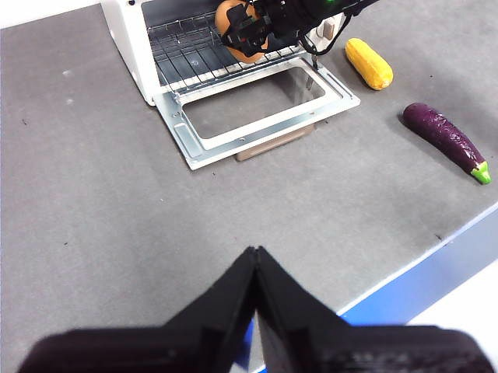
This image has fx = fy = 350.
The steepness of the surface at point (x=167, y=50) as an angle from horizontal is 3 deg.
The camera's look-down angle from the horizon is 58 deg.
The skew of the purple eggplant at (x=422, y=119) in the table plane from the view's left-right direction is 57 deg.
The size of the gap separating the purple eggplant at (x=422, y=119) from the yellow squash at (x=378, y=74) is 0.06m.
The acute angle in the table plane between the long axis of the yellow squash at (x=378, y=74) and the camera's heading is 26 deg.
